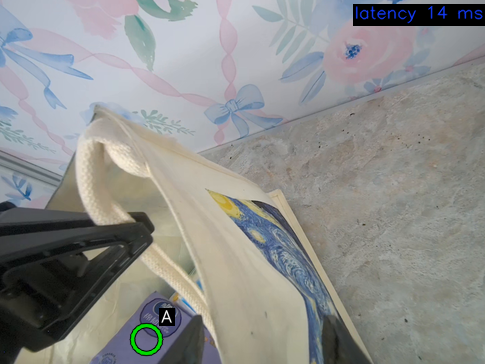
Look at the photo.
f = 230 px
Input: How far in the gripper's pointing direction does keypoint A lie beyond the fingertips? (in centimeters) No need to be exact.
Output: approx. 8 centimeters
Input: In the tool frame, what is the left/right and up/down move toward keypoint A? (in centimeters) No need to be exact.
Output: 12 centimeters to the left / 13 centimeters down
